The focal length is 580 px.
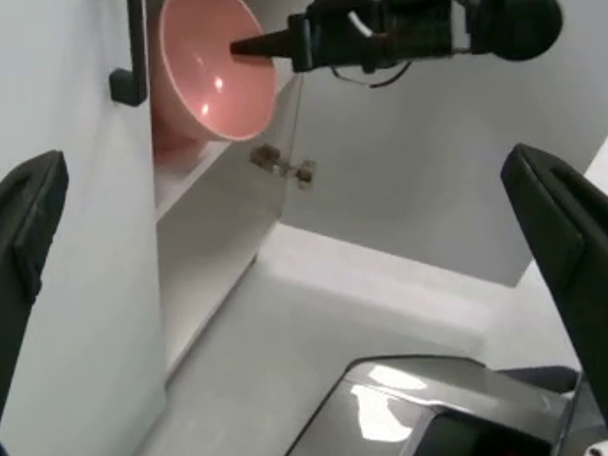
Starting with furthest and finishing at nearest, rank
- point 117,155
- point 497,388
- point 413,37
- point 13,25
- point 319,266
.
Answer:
point 319,266 → point 497,388 → point 413,37 → point 117,155 → point 13,25

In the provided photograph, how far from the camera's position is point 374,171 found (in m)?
0.876

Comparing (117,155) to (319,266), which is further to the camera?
(319,266)

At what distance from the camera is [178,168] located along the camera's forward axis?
58.6cm

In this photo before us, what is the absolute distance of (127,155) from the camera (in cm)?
39.9

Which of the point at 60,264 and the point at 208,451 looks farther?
the point at 208,451

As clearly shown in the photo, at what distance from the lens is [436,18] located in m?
0.487

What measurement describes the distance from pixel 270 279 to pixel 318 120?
327 millimetres

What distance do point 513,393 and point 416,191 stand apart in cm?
32.4

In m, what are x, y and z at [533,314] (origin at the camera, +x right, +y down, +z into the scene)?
(0.402, 0.152, 1.072)

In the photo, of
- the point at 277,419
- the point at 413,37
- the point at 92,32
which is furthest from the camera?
the point at 277,419

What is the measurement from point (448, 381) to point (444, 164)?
1.028 feet

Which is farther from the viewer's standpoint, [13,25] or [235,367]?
[235,367]

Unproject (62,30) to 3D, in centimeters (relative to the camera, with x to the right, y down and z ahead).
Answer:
(-12.4, -10.2, 28.4)

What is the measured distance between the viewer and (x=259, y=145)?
0.898 metres

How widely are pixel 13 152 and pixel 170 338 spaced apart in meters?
0.520

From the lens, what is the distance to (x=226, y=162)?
3.081ft

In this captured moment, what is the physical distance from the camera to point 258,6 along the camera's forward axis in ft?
2.505

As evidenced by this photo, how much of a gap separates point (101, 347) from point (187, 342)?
0.951ft

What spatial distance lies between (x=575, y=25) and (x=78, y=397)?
2.167ft

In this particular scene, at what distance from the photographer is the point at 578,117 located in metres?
0.756

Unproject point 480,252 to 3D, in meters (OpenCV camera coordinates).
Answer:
(0.271, 0.038, 0.930)

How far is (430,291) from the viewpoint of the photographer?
107.5 centimetres
